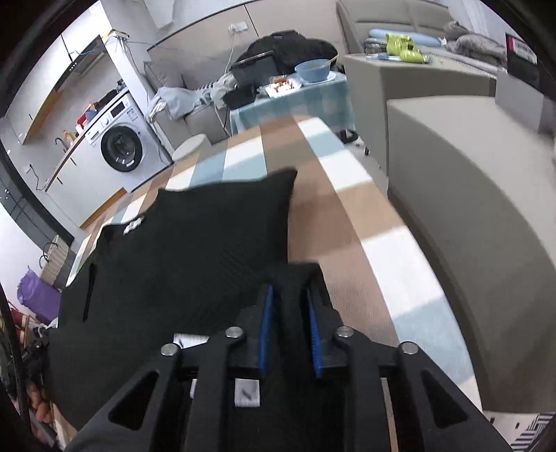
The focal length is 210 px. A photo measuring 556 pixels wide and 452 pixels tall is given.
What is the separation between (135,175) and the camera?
189.7 centimetres

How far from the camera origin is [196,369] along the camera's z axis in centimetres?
6.3

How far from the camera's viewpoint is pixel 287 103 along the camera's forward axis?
909mm

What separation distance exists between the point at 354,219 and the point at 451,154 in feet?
0.388

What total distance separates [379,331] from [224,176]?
282 mm

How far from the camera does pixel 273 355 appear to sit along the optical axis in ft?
0.348

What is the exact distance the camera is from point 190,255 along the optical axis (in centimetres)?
20.3

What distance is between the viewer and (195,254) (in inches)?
7.92

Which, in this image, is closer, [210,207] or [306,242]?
[306,242]

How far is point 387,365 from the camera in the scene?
62 millimetres

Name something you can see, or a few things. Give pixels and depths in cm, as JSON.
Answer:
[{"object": "grey sofa", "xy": [469, 223], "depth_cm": 14.8}, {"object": "small cluttered table", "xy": [295, 94], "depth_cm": 87.6}, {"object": "white label", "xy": [134, 224], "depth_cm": 30.4}]

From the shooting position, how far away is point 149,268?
21.4cm

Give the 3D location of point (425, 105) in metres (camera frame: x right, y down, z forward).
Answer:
(0.172, -0.164, 0.182)

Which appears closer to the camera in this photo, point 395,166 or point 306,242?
point 306,242

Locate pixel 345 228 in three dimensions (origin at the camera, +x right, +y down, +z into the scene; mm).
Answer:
(53, -9, 186)

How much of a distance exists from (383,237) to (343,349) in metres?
0.124

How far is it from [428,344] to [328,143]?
10.75 inches

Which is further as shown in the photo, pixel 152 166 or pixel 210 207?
pixel 152 166
